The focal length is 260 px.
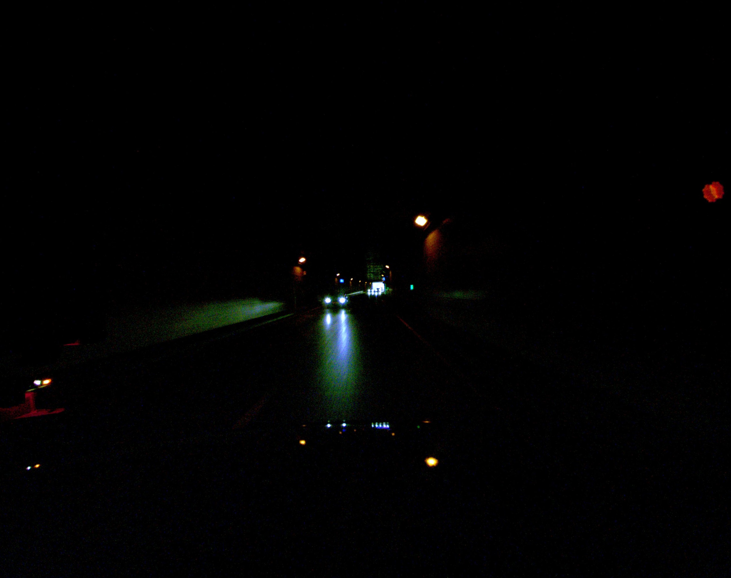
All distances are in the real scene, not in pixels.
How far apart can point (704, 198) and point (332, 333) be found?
9.38 metres

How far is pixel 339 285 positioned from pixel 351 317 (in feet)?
110

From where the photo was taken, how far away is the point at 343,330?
10.6 metres

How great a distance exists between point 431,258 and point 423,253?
153cm

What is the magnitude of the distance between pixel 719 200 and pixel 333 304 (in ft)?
68.5

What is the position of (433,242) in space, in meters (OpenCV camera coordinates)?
(2.69, -1.99, 10.48)

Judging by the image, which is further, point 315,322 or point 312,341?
point 315,322

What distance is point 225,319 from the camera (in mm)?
10884

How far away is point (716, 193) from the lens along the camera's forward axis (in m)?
1.94

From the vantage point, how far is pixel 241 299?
1230 centimetres

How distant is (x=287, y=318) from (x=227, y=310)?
4.96 meters

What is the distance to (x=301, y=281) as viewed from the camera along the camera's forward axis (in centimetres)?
2310

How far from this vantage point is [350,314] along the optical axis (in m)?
17.1

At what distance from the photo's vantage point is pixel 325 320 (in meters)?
14.4

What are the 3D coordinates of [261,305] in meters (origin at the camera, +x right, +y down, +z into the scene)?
(-5.95, 0.75, 14.51)

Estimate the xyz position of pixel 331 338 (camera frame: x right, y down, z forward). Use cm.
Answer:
(-126, 164, 907)

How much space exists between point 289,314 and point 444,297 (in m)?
10.9

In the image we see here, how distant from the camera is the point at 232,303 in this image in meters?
11.5

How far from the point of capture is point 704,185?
79.2 inches
